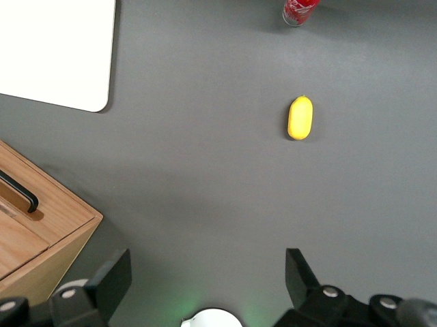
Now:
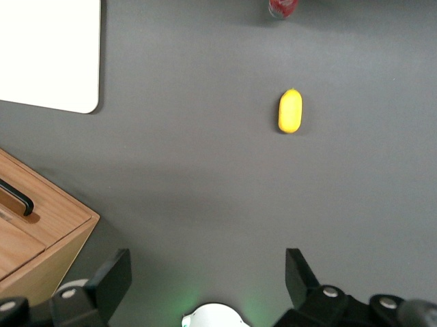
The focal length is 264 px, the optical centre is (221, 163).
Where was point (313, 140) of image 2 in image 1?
[321, 148]
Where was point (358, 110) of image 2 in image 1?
[367, 119]
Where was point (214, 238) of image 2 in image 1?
[217, 242]
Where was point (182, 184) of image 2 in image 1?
[188, 186]
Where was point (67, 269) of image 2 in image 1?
[66, 269]
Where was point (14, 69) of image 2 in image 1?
[25, 65]
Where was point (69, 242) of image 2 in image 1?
[72, 241]
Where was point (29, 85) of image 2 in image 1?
[39, 81]
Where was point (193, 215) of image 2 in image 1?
[197, 218]
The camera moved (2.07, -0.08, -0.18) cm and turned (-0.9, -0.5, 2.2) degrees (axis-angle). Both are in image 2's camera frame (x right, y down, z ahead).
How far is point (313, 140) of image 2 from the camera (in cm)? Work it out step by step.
Match in image 1: (321, 148)
Lens distortion: small
With the camera's turn undone = (321, 148) rotated by (0.9, 0.5, -2.2) degrees = (323, 140)
Parallax in x = 323 - 313 = 10 px
Pixels from centre = 323 - 221 = 102 px
Depth = (focal length * move right - pixels from centre * move ahead) / parallax = (264 * 2.07 - 102 * (-0.18)) / 10 = (546.48 - (-18.36)) / 10 = 564.84 / 10 = 56.5 cm
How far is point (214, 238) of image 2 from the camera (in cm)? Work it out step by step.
Match in image 1: (217, 242)
Lens distortion: small
With the camera's turn undone = (217, 242) rotated by (0.9, 0.5, -2.2) degrees = (222, 238)
Parallax in x = 222 - 214 = 8 px, too small to triangulate
Depth ≈ 64.1 cm
